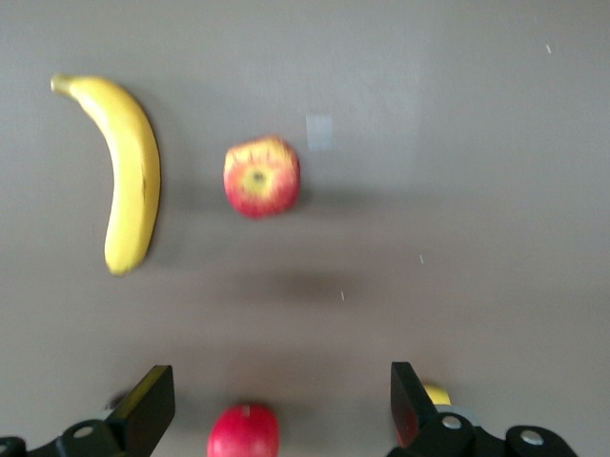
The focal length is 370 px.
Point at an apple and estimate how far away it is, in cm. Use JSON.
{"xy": [261, 173], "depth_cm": 30.3}
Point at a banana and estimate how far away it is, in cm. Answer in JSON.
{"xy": [124, 124], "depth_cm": 32.2}
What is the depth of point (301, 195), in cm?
36.3
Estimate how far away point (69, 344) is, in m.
0.412
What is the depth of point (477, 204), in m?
0.359
